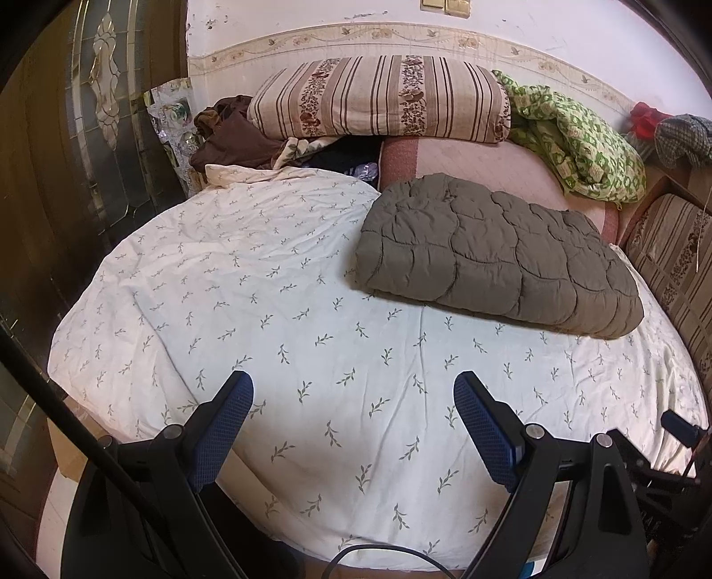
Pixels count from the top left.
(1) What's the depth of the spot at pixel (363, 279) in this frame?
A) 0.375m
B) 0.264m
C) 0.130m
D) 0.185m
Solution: A) 0.375m
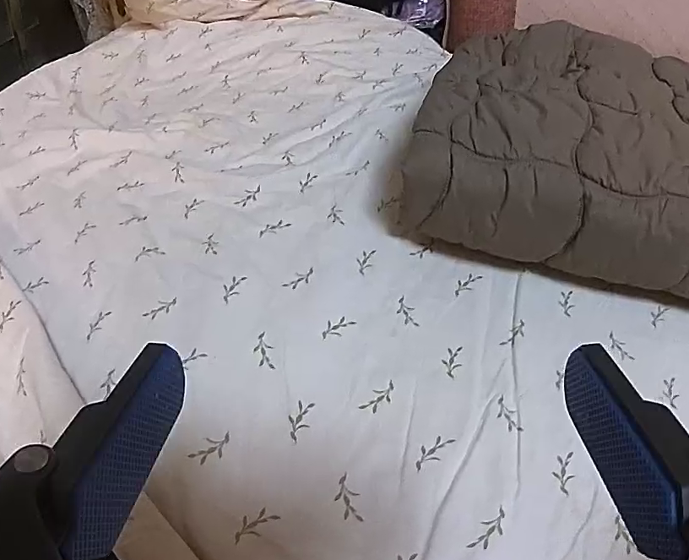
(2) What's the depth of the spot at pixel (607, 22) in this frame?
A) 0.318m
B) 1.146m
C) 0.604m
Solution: C) 0.604m
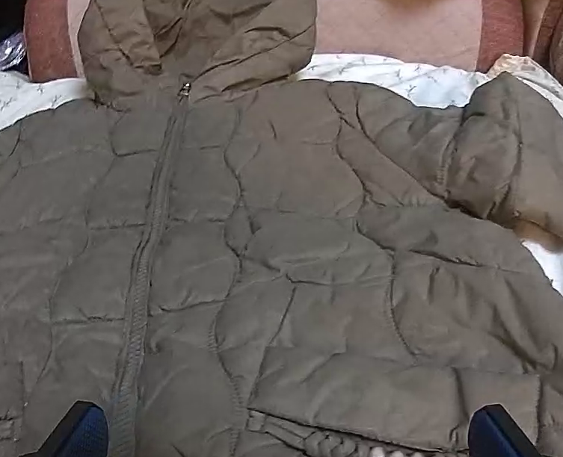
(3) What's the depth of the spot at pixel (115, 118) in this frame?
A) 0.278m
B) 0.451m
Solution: B) 0.451m
